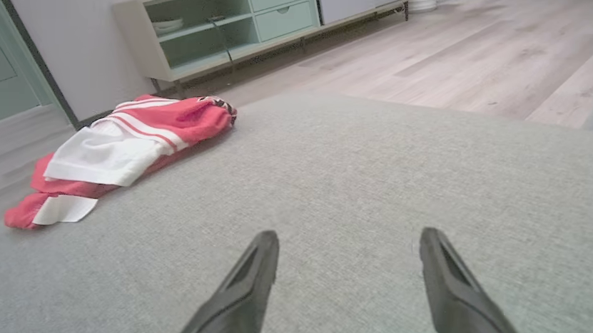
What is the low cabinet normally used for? It is normally used for storing and displaying household items.
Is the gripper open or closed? The gripper is open.
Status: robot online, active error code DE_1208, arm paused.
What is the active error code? The active error code is DE_1208.
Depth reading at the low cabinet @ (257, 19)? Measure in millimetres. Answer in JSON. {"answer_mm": 2070}
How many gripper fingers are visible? Two fingers.
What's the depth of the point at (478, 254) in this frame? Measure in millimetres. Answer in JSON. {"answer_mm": 164}
